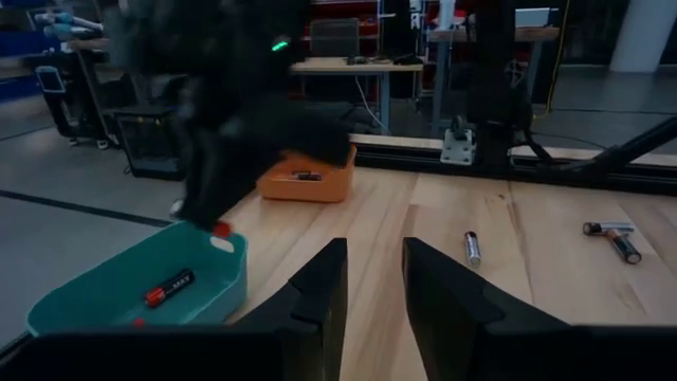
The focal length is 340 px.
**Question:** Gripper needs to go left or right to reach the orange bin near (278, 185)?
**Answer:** left

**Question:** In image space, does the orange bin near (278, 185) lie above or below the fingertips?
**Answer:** above

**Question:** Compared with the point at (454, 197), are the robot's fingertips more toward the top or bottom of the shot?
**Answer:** bottom

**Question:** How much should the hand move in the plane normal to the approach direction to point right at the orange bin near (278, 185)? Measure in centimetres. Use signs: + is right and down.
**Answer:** (-10.2, 10.4)

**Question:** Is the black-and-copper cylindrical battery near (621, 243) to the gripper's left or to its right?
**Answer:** right

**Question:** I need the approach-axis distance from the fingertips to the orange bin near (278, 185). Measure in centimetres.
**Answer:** 37.6

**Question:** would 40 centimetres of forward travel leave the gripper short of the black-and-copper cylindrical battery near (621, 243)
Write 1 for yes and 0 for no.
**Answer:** 0

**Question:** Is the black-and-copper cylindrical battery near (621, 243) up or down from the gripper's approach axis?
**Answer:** down

